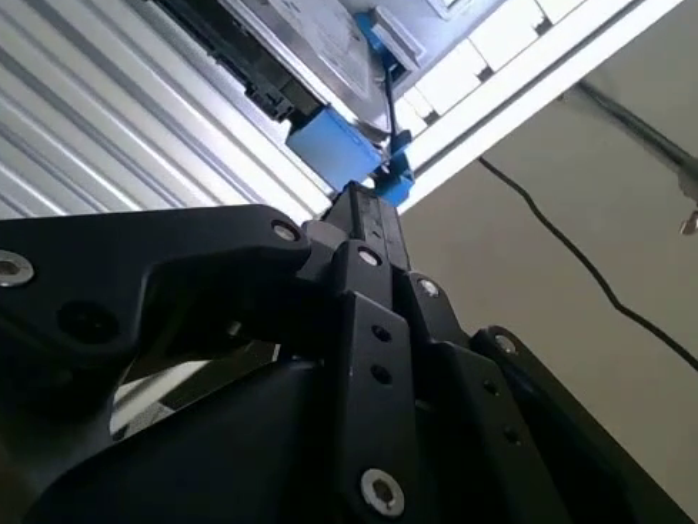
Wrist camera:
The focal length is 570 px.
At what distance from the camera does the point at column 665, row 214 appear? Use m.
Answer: About 1.281 meters.
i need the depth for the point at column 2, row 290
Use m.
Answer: About 0.067 meters.
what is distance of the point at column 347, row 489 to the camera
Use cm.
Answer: About 6.4 centimeters.
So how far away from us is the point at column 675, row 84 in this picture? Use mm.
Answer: About 1140 millimeters.
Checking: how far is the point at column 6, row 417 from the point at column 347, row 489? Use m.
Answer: About 0.041 meters.
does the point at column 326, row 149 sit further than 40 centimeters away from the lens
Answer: No.
